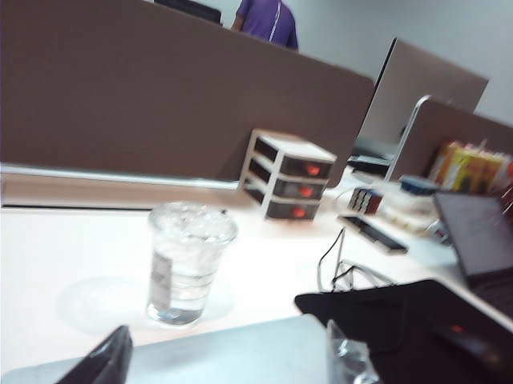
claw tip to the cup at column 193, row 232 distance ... 281 mm
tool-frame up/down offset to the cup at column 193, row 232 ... down: 135 mm
